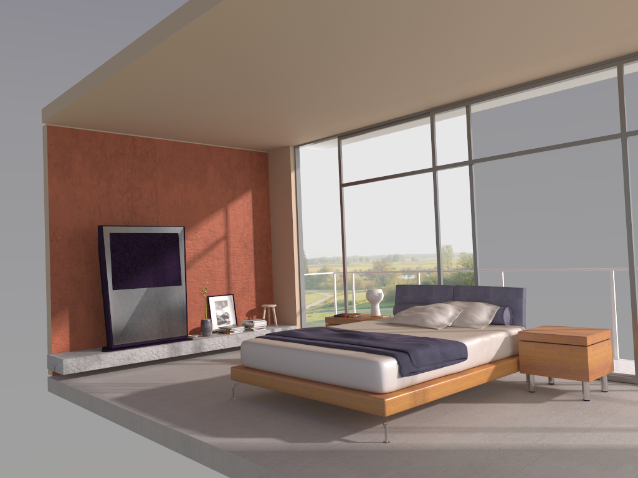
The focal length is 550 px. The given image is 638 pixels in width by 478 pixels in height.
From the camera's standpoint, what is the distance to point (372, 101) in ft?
21.4

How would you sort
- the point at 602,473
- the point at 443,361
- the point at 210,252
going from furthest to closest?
the point at 210,252, the point at 443,361, the point at 602,473

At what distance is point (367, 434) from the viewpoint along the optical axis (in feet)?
13.5

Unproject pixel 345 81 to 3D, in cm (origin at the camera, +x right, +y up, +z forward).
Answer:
(28, 164, 577)

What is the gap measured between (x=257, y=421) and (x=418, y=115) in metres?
4.44

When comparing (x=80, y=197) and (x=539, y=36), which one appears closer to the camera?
(x=539, y=36)

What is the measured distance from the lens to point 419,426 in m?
4.25

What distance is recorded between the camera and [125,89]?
573 cm

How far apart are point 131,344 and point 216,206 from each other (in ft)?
8.30

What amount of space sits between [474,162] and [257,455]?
14.1 ft

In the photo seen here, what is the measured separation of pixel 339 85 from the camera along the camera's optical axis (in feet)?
19.3

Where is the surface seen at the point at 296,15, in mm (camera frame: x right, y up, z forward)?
(-167, 1682, 4162)

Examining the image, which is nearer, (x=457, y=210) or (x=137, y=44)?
(x=137, y=44)

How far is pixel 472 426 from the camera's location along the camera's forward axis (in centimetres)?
420

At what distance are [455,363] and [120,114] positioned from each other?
481 cm

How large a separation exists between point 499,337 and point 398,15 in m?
2.98

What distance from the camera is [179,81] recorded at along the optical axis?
5545 mm

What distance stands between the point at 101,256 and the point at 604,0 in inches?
235

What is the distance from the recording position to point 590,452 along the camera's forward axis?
3.57 metres

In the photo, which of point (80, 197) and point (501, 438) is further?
point (80, 197)

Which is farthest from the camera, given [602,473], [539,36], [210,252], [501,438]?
[210,252]

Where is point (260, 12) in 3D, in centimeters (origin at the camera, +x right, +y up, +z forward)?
(-43, 168, 408)

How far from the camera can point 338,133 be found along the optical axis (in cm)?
816
